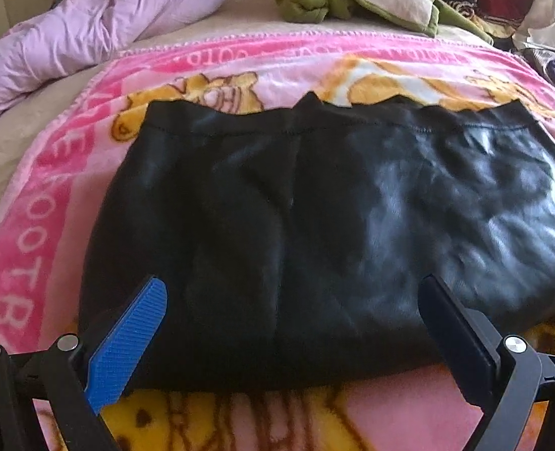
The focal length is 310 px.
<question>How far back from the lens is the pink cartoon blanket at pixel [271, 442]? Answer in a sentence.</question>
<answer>Seen from the camera, the pink cartoon blanket at pixel [271, 442] lies at a depth of 14.1 centimeters.</answer>
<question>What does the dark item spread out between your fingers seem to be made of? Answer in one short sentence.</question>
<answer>It seems to be made of smooth leather or imitation leather.</answer>
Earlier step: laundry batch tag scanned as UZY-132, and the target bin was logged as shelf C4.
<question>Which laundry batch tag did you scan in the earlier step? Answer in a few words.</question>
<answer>Batch tag UZY-132</answer>
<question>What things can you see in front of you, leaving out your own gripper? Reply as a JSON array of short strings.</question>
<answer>["black garment", "pink and yellow patterned blanket", "lilac fabric", "green soft item"]</answer>
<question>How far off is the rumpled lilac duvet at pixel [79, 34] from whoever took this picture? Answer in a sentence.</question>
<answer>Looking through the camera, the rumpled lilac duvet at pixel [79, 34] is about 49.3 centimeters away.</answer>
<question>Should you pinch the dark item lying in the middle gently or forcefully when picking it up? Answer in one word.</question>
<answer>Gently</answer>
